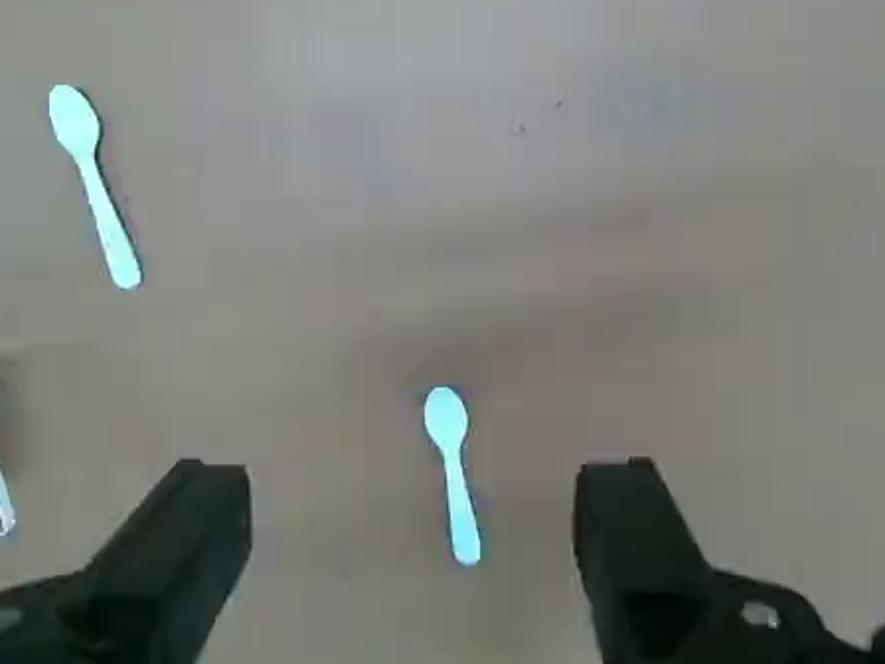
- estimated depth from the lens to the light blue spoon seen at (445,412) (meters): 0.609
